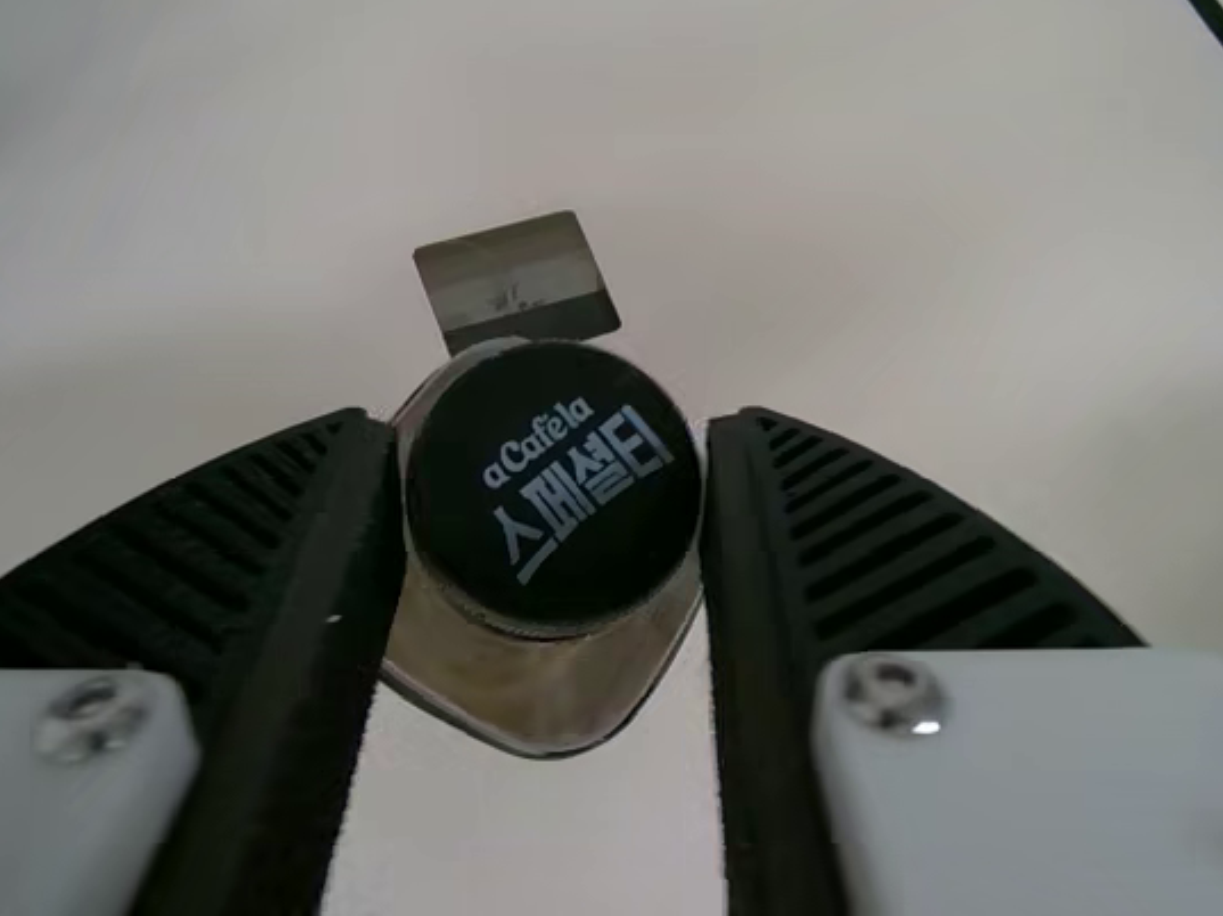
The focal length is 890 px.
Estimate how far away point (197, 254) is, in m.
0.299
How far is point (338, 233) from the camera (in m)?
0.311
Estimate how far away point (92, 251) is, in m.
0.293
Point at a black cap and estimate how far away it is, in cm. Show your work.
Location: (554, 484)
Endpoints: (449, 386), (654, 590)
Size in the image = √((654 − 449)² + (590 − 386)²) = 289 px
Actual size ≈ 3.8 cm
Distance from the camera = focal length × actual size / size in the image = 890 × 3.8 / 289 = 11.7 cm
